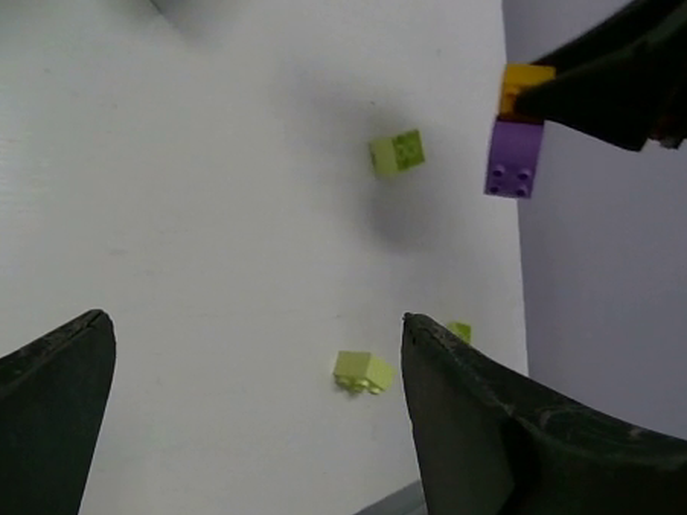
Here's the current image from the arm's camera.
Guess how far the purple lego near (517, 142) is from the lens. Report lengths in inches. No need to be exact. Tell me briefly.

Along the camera's viewing axis, the purple lego near (517, 142) is 15 inches out.

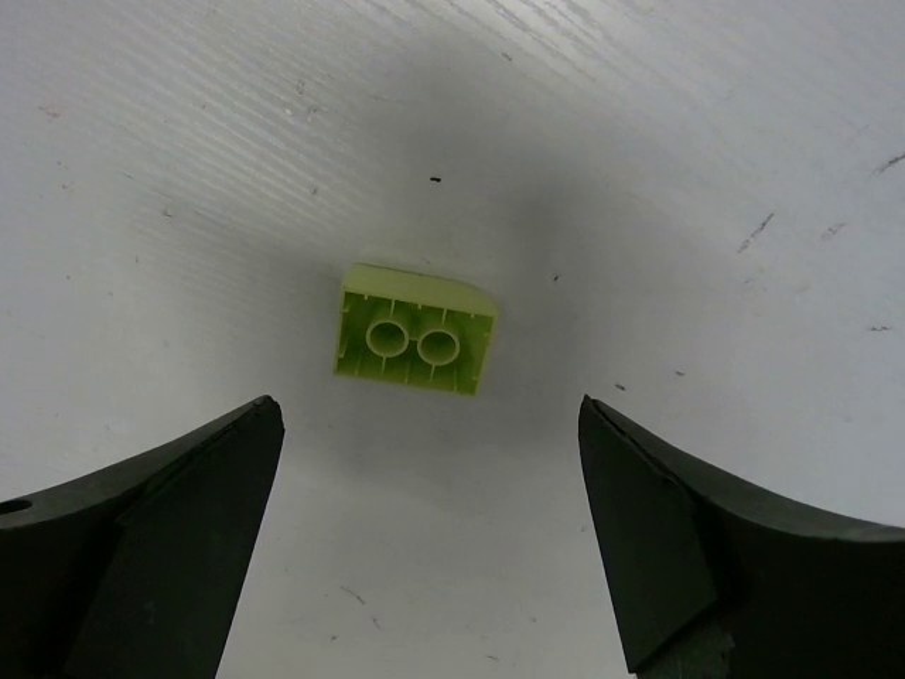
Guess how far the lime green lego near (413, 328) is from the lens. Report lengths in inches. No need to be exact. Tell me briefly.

Along the camera's viewing axis, the lime green lego near (413, 328) is 7 inches out.

